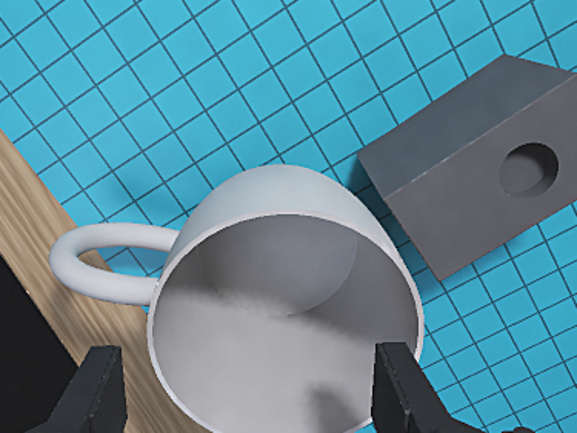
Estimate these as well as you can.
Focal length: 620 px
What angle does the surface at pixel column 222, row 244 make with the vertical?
~90 degrees
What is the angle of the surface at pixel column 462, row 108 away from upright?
~0 degrees
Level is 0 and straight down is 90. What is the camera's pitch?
~70 degrees
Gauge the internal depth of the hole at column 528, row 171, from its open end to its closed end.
~0.8 centimetres
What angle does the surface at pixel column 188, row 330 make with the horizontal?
~85 degrees
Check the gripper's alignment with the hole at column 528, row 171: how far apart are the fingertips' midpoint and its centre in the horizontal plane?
~10.1 centimetres
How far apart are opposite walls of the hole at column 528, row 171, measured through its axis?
~1.9 centimetres
